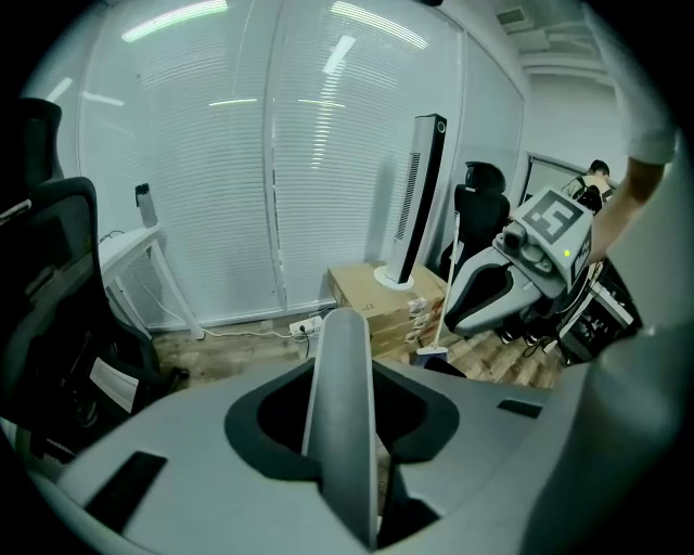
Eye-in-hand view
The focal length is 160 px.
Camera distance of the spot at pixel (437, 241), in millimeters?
The estimated depth of the spot at pixel (437, 241) from the camera is 1284 mm.

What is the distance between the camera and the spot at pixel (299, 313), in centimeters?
The z-distance from the camera to the spot at pixel (299, 313) is 118.0 cm.

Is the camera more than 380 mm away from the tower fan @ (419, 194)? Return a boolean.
True

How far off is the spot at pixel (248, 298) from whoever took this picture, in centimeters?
Measured from the camera, the spot at pixel (248, 298) is 97.8 cm away.

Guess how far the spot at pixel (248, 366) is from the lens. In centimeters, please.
Measured from the camera, the spot at pixel (248, 366) is 79.8 cm away.

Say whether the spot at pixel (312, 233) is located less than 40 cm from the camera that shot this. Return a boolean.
False

